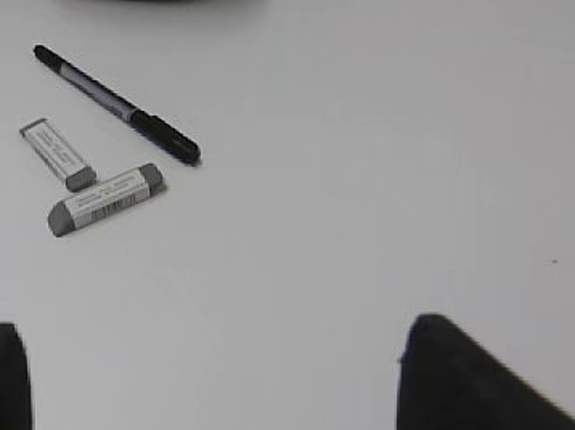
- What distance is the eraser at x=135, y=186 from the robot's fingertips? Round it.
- 0.31 m
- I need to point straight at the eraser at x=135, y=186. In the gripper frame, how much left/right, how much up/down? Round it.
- left by 0.04 m and down by 0.09 m
